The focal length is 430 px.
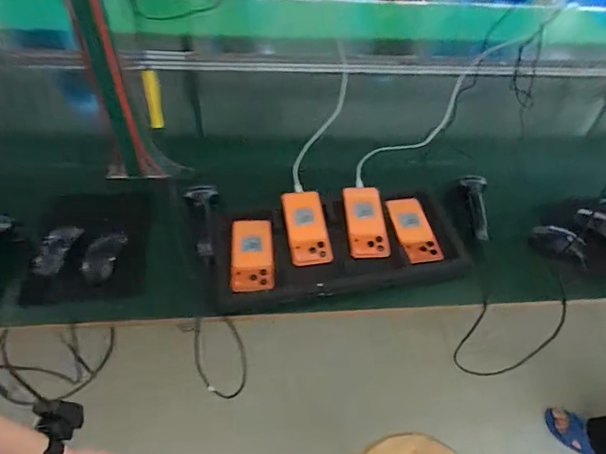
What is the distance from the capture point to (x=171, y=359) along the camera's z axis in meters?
1.381

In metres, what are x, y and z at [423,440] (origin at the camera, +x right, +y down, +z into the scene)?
(0.257, 0.458, 0.913)

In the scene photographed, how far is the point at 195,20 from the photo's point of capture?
1.703m

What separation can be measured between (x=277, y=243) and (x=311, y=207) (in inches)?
4.10

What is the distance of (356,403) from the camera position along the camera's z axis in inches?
57.13

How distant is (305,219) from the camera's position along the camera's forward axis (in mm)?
854

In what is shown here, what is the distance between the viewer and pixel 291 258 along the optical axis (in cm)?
82.2

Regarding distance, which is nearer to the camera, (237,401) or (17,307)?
(17,307)

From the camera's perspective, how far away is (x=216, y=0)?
5.305ft

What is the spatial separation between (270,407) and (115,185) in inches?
35.62

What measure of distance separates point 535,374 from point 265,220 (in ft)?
3.557

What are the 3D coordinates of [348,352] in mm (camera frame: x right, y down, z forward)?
(155, 430, 1460)

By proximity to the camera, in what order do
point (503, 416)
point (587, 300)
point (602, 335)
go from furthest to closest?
point (503, 416)
point (602, 335)
point (587, 300)

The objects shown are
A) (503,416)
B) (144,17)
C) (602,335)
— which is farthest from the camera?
(144,17)

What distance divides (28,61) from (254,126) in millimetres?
722

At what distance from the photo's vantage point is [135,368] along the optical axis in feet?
4.487

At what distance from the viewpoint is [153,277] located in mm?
793

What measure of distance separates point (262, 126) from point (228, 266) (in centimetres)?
91.2

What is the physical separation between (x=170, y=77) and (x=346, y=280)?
3.558 feet

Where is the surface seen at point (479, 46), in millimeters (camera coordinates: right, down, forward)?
(545, -558, 1325)

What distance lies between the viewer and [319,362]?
146.2cm

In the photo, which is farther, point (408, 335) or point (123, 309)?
point (408, 335)

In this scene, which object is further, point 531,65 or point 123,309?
point 531,65
